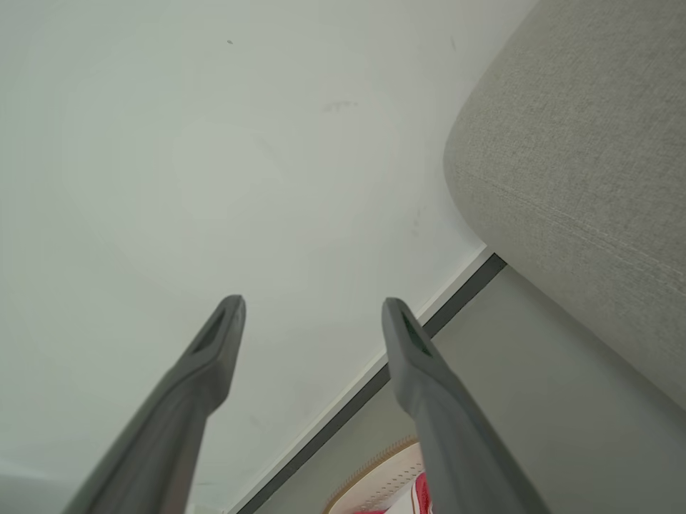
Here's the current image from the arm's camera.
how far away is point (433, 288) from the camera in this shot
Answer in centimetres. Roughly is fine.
68 centimetres.
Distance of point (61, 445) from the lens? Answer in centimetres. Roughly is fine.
70 centimetres.
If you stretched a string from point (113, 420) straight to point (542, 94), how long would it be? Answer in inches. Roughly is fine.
36 inches.
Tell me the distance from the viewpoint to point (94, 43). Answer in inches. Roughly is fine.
17 inches.
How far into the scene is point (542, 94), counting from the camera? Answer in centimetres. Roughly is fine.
28 centimetres.
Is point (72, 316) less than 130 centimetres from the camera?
Yes.
